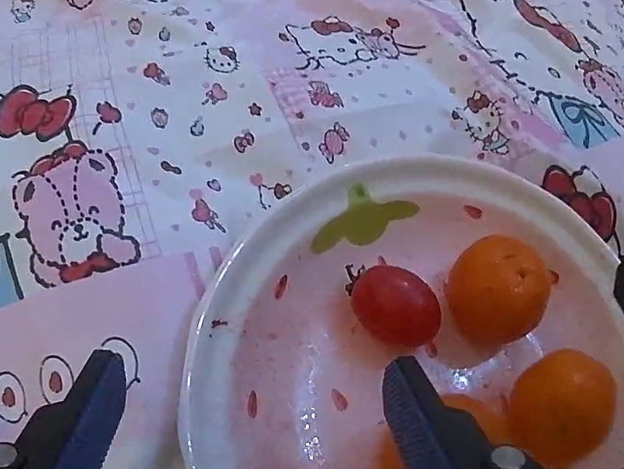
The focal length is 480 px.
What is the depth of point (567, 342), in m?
0.172
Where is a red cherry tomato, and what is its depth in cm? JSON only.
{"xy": [393, 303], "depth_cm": 16.8}
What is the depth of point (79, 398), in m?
0.093
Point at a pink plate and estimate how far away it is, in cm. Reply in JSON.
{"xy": [281, 391], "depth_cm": 16.3}
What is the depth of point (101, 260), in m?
0.167
